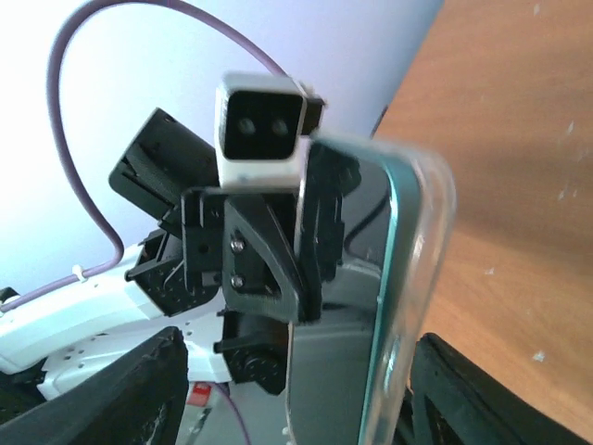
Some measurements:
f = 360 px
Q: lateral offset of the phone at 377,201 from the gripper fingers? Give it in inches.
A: right: 0.8 inches
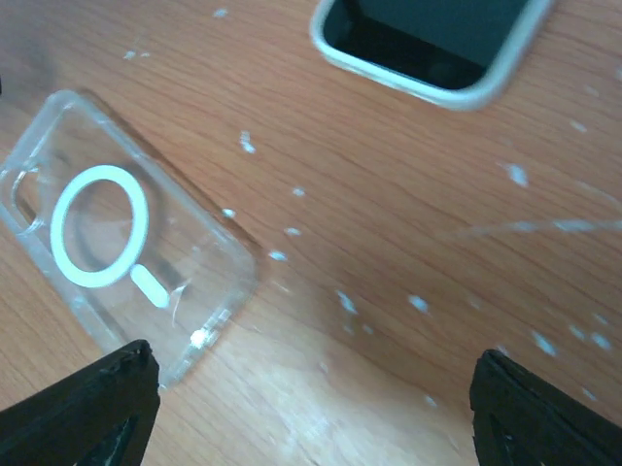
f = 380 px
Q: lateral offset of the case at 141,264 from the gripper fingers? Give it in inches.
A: left: 3.2 inches
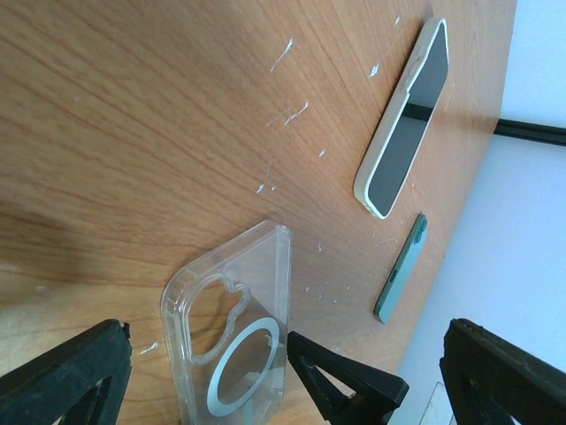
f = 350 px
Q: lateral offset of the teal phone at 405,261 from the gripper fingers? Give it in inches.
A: right: 6.0 inches
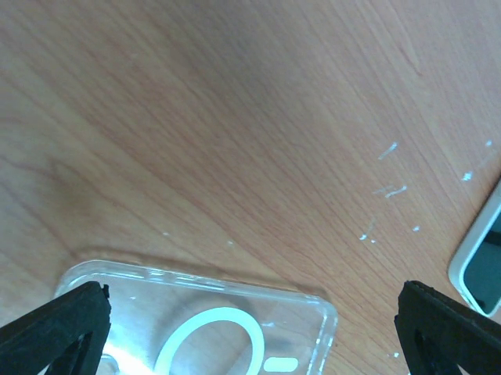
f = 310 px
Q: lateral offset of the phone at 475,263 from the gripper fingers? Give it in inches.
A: right: 7.1 inches
